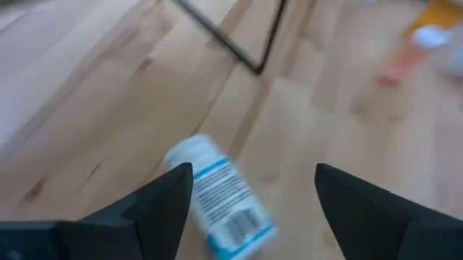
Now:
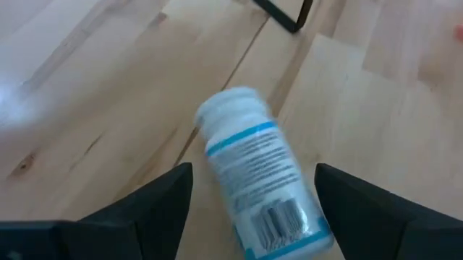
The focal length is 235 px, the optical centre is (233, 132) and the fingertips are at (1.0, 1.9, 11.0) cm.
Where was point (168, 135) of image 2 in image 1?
[154, 166]
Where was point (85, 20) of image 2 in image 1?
[82, 64]
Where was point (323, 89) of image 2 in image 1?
[279, 122]
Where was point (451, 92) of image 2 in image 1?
[375, 123]
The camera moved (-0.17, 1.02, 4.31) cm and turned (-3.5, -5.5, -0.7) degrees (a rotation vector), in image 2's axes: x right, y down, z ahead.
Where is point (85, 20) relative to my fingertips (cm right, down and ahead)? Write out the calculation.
Same point in image 1: (82, 64)
Lens distortion: small
With the camera's turn undone = (82, 64) rotated by (3.5, 5.5, 0.7) degrees = (110, 51)
Parallax in y = 51 - 20 = 31 px
Pixels from centre = 51 - 132 = -81 px
Depth = (focal length × move down - pixels from centre × move ahead) / parallax = (235 × 1.02 - (-81) × 4.31) / 31 = (239.7 - (-349.11)) / 31 = 588.81 / 31 = 19.0 cm
Right of the camera ≈ -12.1 cm
Down from the camera ≈ -9.2 cm
Offset = (right, down, depth) - fingertips = (-12.1, -9.2, 19.0) - (1.0, 1.9, 11.0) = (-13.1, -11.1, 8.0) cm
Between the fingers? no
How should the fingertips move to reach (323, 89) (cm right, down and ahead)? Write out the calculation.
Same point in image 1: (279, 122)
Lens distortion: small
With the camera's turn undone = (279, 122) rotated by (3.5, 5.5, 0.7) degrees = (303, 108)
Parallax in x = 303 - 323 = -20 px
Pixels from centre = 303 - 233 = 70 px
Depth = (focal length × move right - pixels from centre × move ahead) / parallax = (235 × (-0.17) - 70 × 4.31) / (-20) = (-39.95 - 301.7) / (-20) = -341.65 / (-20) = 17.1 cm
Right of the camera = (x - centre x) × depth / focal length = (323 - 233) × 17.1 / 235 = 6.5 cm
Down from the camera = (y - centre y) × depth / focal length = (89 - 132) × 17.1 / 235 = -3.1 cm
Offset = (right, down, depth) - fingertips = (6.5, -3.1, 17.1) - (1.0, 1.9, 11.0) = (5.5, -5.0, 6.1) cm
Between the fingers? no
